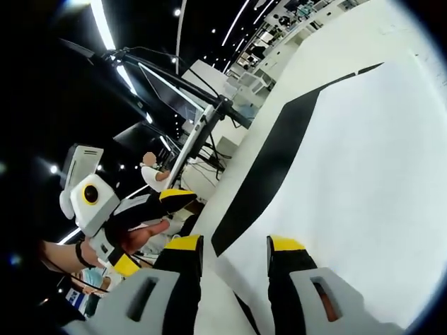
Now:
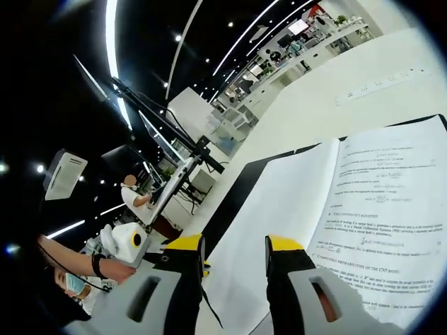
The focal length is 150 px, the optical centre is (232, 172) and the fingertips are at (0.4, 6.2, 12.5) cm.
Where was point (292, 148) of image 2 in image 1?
[348, 72]
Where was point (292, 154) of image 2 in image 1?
[353, 75]
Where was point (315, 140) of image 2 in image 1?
[373, 62]
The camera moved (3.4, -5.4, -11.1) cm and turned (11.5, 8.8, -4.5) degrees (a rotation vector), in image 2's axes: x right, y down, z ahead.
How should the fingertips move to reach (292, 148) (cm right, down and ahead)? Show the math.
In image 1: (348, 72)
Lens distortion: too large to triangulate
Depth: about 29.8 cm
Right of the camera: about 12.8 cm
Down from the camera: about -5.3 cm
Offset = (right, down, depth) - fingertips = (12.8, -5.3, 29.8) - (0.4, 6.2, 12.5) = (12.4, -11.5, 17.3) cm
If I closed now, would that point be between the fingertips? no
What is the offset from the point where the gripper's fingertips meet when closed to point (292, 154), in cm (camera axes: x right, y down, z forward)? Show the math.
In image 1: (353, 75)
Lens distortion: too large to triangulate
Depth: about 28.2 cm
Right of the camera: about 12.1 cm
Down from the camera: about -3.7 cm
Offset = (right, down, depth) - fingertips = (12.1, -3.7, 28.2) - (0.4, 6.2, 12.5) = (11.7, -9.9, 15.7) cm
If I closed now, would that point be between the fingertips? no
